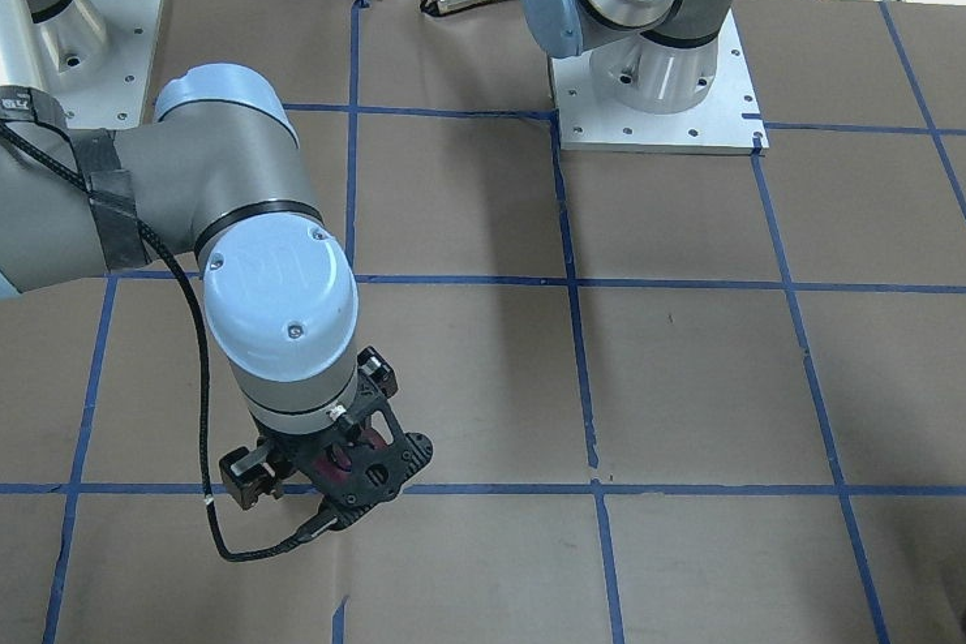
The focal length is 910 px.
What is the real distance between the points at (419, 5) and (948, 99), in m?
0.68
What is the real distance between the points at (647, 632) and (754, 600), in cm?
10.6
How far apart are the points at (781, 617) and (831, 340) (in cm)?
30.7
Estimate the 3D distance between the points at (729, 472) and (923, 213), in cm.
43.3
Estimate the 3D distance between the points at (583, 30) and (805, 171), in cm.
35.9
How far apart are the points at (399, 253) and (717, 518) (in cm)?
42.3
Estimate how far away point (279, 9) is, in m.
1.17
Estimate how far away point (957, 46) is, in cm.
120.8
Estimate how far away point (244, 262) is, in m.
0.45
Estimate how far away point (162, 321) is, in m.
0.94
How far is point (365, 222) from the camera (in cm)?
100.6
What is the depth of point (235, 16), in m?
1.16
